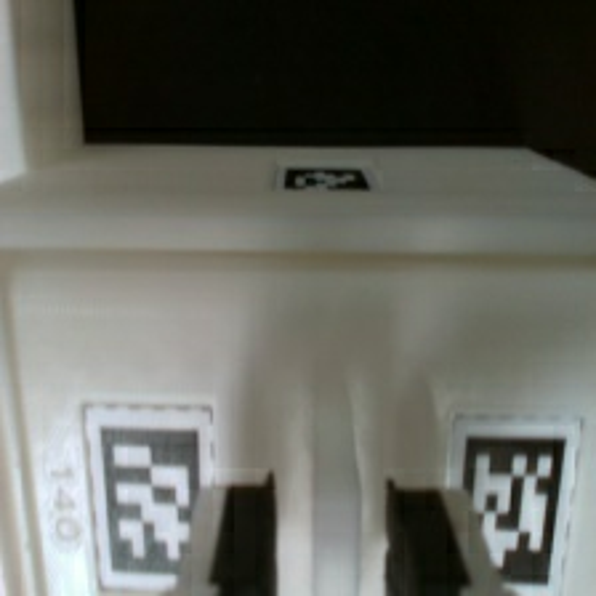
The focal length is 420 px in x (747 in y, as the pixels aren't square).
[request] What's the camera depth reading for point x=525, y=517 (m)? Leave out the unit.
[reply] 0.087
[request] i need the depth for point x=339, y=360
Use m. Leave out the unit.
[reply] 0.081
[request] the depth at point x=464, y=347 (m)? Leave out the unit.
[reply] 0.080
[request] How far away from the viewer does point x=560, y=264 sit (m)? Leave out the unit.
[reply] 0.077
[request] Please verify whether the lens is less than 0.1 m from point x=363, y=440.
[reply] yes
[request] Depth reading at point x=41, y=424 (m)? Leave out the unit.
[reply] 0.083
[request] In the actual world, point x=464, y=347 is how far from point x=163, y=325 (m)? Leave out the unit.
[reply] 0.057
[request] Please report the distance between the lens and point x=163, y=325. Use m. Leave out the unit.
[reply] 0.080
